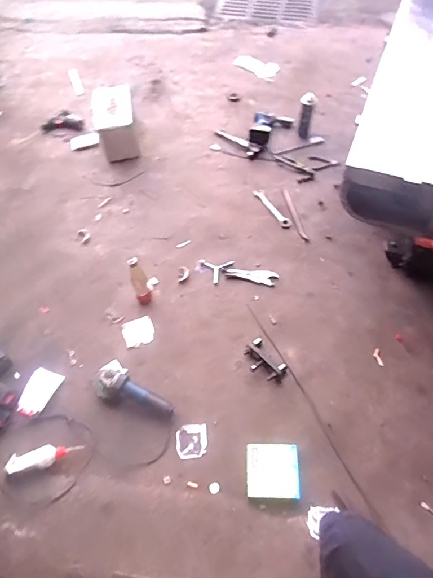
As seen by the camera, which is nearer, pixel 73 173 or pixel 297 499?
pixel 297 499

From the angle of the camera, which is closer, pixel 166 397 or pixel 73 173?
pixel 166 397

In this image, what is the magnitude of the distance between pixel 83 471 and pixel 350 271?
1216 mm

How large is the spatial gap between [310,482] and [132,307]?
2.904 ft

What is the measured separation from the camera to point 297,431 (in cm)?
133.1

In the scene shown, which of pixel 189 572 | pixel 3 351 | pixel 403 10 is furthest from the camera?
pixel 403 10

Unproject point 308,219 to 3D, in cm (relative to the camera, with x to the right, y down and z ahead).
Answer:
(41.7, -31.7, 189.3)

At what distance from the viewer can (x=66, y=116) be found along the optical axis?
2.228m

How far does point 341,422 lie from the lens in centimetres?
134.2

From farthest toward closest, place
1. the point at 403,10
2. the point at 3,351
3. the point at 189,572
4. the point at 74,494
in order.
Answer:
the point at 403,10
the point at 3,351
the point at 74,494
the point at 189,572

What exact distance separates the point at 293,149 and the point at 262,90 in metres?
0.547

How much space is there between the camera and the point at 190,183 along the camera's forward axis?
2.065 m

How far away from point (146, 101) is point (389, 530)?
2116mm

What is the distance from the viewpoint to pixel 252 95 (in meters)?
2.398

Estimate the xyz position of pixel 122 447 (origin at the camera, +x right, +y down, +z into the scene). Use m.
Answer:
(-0.305, 0.515, 1.349)

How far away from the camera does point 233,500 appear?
1261 millimetres

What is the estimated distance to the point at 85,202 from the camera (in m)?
1.924

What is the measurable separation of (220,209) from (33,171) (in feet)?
3.072

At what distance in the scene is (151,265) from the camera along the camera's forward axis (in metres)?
1.744

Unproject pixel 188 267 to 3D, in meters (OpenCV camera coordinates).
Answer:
(-0.115, -0.089, 1.708)

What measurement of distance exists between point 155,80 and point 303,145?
1075 millimetres

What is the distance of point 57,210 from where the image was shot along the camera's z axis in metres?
1.916

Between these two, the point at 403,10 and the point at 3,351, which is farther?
the point at 403,10
